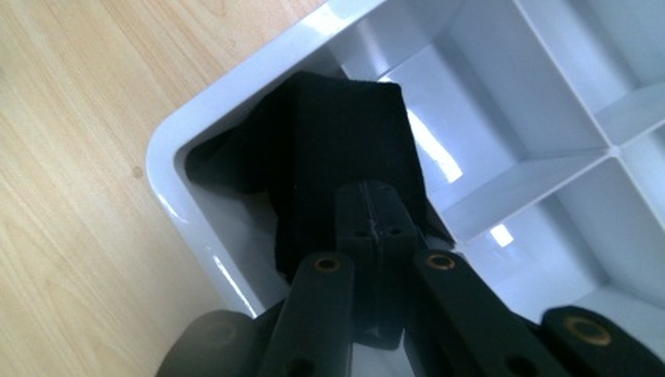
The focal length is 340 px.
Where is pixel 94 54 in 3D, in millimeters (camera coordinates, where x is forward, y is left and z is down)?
(178, 125, -71)

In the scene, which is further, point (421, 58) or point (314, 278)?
point (421, 58)

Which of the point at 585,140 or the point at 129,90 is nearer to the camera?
the point at 585,140

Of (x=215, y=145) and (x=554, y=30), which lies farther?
(x=554, y=30)

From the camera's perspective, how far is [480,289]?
61 mm

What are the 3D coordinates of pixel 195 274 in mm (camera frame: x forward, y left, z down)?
(183, 74, 46)

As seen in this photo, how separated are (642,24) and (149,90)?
22.9cm

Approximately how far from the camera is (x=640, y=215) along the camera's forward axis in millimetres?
118

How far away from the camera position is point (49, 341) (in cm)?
19.2

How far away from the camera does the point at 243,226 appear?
115 mm

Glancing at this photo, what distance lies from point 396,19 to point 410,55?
58mm

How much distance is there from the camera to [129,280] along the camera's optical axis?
0.611ft

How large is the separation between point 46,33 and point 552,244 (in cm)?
28.2

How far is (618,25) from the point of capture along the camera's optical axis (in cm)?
15.2

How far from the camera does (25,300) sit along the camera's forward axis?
0.628 ft

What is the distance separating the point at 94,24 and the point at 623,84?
26.5 cm

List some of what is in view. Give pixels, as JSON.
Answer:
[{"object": "black cloth", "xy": [345, 134]}]

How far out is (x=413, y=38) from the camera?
0.459 feet
